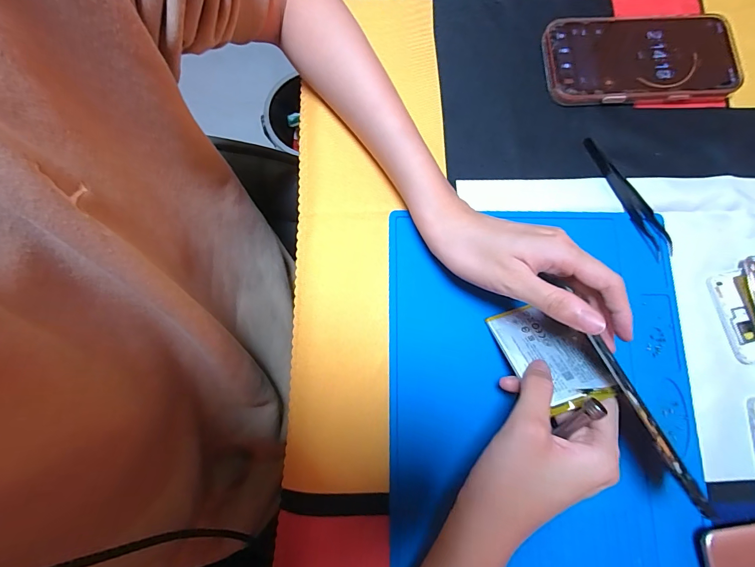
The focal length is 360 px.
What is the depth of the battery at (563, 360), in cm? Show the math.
Opposite edges: (517, 307), (576, 407)
Real size parallel to the image plane ~ 8.2 cm
Size in pixels = sqrt((576 - 517)**2 + (407 - 307)**2) = 116 px
Distance from the camera = focal length * real size / size in pixels = 360 * 8.2 / 116 = 25.4 cm
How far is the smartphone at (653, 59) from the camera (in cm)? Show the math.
Opposite edges: (543, 63), (737, 55)
Real size parallel to the image plane ~ 17.5 cm
Size in pixels = sqrt((737 - 543)**2 + (63 - 55)**2) = 194 px
Distance from the camera = focal length * real size / size in pixels = 360 * 17.5 / 194 = 32.5 cm
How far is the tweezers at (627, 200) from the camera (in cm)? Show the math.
Opposite edges: (587, 138), (662, 249)
Real size parallel to the image plane ~ 11.2 cm
Size in pixels = sqrt((662 - 587)**2 + (249 - 138)**2) = 134 px
Distance from the camera = focal length * real size / size in pixels = 360 * 11.2 / 134 = 30.1 cm
